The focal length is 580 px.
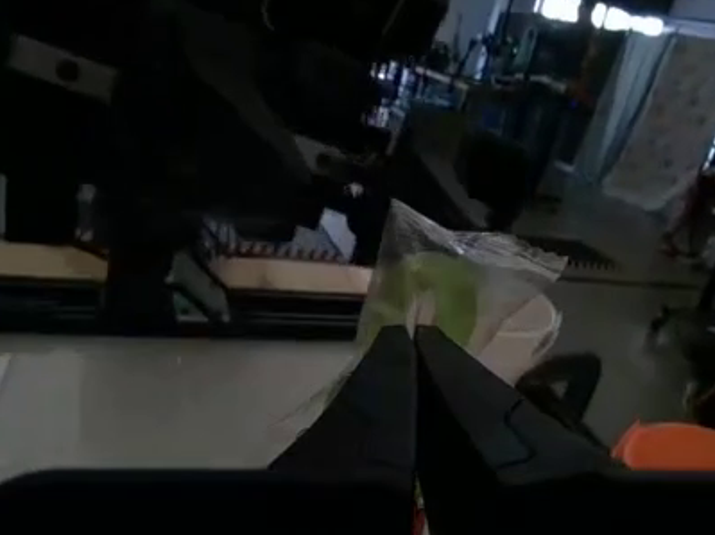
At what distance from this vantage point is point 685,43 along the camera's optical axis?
462.1cm

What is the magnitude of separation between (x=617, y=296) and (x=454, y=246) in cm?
361.3

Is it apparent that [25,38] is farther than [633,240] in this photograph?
No

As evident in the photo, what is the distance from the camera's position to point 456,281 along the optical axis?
0.132 meters

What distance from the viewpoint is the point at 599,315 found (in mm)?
3095

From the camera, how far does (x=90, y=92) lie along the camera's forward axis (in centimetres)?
16.0

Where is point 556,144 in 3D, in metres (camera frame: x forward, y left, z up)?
(4.961, -1.711, 1.067)

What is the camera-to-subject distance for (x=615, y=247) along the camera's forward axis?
14.010 ft

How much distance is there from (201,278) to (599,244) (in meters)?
4.187

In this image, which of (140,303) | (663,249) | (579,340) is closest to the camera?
(140,303)

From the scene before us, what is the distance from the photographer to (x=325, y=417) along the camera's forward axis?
6.9 centimetres

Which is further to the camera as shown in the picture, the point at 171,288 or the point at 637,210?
the point at 637,210

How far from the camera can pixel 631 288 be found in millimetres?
3599

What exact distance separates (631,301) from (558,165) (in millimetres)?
1985

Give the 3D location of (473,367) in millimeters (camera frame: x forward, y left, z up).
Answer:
(86, -17, -15)

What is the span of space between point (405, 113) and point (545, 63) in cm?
513.9

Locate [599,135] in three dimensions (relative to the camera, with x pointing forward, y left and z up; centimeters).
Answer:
(499.1, -209.9, 115.3)

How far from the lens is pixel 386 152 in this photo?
18.7cm

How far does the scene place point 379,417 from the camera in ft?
0.228

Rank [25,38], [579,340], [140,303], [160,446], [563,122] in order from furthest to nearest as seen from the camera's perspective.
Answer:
[563,122] > [579,340] > [140,303] > [160,446] > [25,38]

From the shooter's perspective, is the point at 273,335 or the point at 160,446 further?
the point at 273,335

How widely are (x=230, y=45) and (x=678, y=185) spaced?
5.209 m

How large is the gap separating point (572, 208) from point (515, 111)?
971 mm
